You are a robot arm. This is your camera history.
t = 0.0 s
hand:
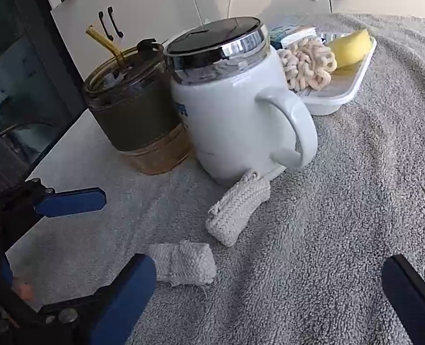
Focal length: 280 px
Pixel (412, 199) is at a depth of 16.6 centimetres.
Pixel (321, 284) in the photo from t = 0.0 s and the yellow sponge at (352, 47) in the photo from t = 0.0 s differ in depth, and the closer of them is pixel (321, 284) in the photo from t = 0.0 s.
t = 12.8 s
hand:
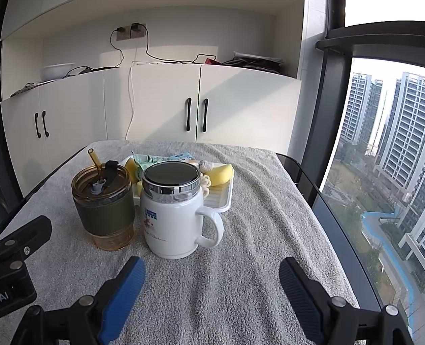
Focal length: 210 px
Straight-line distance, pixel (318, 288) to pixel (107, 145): 75.2 centimetres.
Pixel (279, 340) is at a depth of 16.8 centimetres.
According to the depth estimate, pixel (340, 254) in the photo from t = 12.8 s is 30.3 centimetres from the camera.
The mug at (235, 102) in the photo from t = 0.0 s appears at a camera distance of 17.6 centimetres.
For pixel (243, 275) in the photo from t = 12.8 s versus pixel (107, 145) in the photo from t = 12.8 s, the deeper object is pixel (107, 145) in the photo from t = 12.8 s.
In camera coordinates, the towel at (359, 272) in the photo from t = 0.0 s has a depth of 14.8 centimetres.
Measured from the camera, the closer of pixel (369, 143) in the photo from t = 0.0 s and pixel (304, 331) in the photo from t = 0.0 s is pixel (304, 331) in the photo from t = 0.0 s.
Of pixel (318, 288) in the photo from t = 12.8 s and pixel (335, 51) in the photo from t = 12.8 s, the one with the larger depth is pixel (335, 51) in the photo from t = 12.8 s.
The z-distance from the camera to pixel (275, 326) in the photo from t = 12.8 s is 18.6 centimetres.
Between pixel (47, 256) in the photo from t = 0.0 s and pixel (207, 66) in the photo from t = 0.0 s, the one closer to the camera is pixel (207, 66) in the photo from t = 0.0 s.
